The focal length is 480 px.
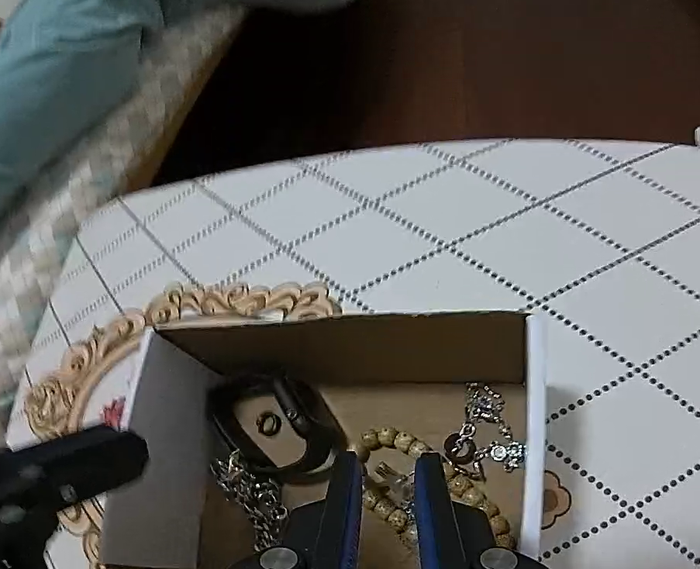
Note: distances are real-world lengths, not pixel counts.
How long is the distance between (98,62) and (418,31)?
100.0 centimetres

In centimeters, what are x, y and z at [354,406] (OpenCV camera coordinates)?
(0.2, 6.2, 23.9)

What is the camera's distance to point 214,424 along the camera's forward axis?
0.825 ft

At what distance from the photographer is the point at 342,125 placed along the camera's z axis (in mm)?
1086

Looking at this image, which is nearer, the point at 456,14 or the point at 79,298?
the point at 79,298

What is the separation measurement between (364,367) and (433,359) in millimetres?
35

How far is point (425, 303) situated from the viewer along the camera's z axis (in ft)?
0.85

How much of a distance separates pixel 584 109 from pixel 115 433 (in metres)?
1.03

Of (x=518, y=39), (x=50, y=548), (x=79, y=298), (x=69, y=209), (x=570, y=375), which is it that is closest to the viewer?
(x=570, y=375)

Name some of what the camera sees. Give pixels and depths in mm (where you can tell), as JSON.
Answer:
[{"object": "white cardboard box", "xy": [162, 432], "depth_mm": 219}, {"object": "beige bead bracelet", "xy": [394, 439]}, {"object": "black band", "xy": [274, 420]}]

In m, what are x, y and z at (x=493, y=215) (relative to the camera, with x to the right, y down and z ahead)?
(0.084, -0.043, 0.274)

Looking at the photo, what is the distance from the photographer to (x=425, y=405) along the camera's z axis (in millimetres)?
227

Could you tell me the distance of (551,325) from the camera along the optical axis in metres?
0.23

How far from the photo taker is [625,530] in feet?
0.54

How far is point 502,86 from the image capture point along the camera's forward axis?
995mm

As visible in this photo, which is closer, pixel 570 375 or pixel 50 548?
pixel 570 375

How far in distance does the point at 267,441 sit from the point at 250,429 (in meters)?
0.01

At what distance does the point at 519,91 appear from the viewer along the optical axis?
3.184 ft
